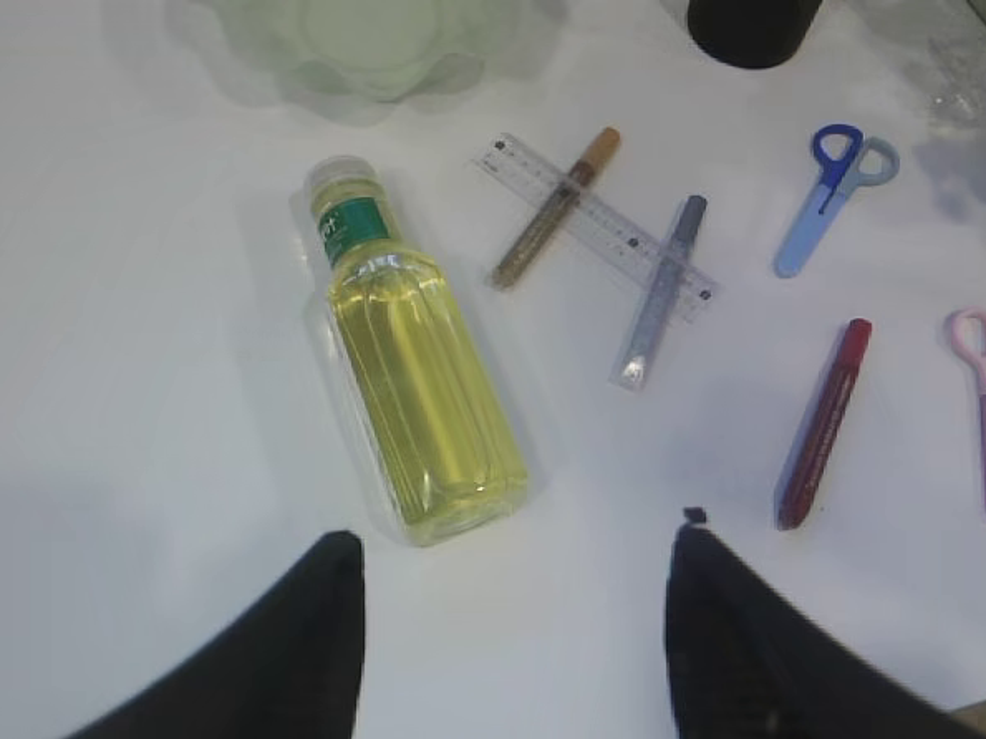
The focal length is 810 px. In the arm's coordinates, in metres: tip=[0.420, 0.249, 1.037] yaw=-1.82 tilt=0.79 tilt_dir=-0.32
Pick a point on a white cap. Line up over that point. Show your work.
White cap: pixel (343, 166)
Going straight down, the gripper lands at: (464, 689)
Gap right in the picture ≈ -0.070 m
Gap up in the picture ≈ 0.252 m
Picture right, in the arm's axes = (cos(yaw), sin(yaw)) = (cos(-1.82), sin(-1.82)) = (-0.247, -0.969)
Picture up, in the arm's axes = (-sin(yaw), cos(yaw)) = (0.969, -0.247)
Move = gap right * picture right + gap up * picture up = -0.070 * (-0.247, -0.969) + 0.252 * (0.969, -0.247) = (0.261, 0.006) m
Target = tip + move = (0.420, 0.249) + (0.261, 0.006) = (0.681, 0.255) m
Length of the move = sqrt(0.261^2 + 0.006^2) = 0.261 m
Lined up before moving (within 0.02 m)? 0.261 >= 0.02, so no
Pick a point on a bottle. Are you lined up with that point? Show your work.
Bottle: pixel (446, 451)
Going straight down, the gripper lands at: (464, 689)
Gap right in the picture ≈ -0.012 m
Gap up in the picture ≈ 0.094 m
Picture right, in the arm's axes = (cos(yaw), sin(yaw)) = (cos(-1.82), sin(-1.82)) = (-0.247, -0.969)
Picture up, in the arm's axes = (-sin(yaw), cos(yaw)) = (0.969, -0.247)
Move = gap right * picture right + gap up * picture up = -0.012 * (-0.247, -0.969) + 0.094 * (0.969, -0.247) = (0.094, -0.012) m
Target = tip + move = (0.420, 0.249) + (0.094, -0.012) = (0.514, 0.237) m
Length of the move = sqrt(0.094^2 + (-0.012)^2) = 0.095 m
Lined up (within 0.02 m)? 0.095 >= 0.02, so no
